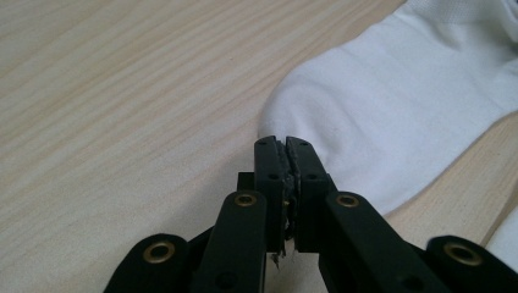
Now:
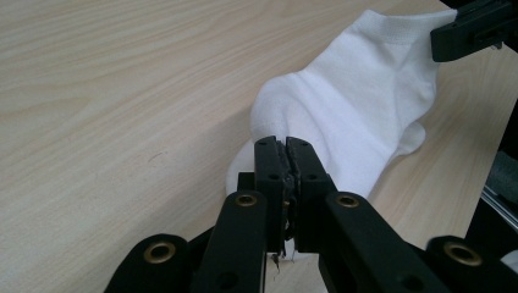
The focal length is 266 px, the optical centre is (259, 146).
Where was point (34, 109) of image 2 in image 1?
[98, 263]
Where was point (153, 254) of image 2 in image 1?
on the gripper
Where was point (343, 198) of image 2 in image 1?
on the gripper
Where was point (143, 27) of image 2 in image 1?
[235, 70]
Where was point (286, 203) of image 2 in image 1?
on the gripper
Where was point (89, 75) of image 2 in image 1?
[170, 178]
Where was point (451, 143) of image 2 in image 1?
out of view
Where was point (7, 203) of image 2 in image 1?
out of view
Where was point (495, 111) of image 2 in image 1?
out of view
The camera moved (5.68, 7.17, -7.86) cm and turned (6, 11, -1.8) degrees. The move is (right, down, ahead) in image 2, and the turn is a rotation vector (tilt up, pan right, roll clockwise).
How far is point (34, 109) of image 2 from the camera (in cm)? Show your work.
In image 1: (98, 263)
Lens distortion: small
With the camera's turn undone = (98, 263) rotated by (-6, -11, 1.8) degrees = (-1, 314)
Disparity in y = 314 - 109 = 205 px
Pixels from centre = 314 - 146 = 168 px
Depth = (focal length * move down - pixels from centre * move ahead) / disparity = (266 * 7.17 - 168 * (-7.86)) / 205 = (1907.22 - (-1320.48)) / 205 = 3227.7 / 205 = 15.7 cm
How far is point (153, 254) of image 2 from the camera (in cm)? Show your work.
In image 1: it moves with the camera, so can't triangulate
Depth by eye ≈ 5.8 cm
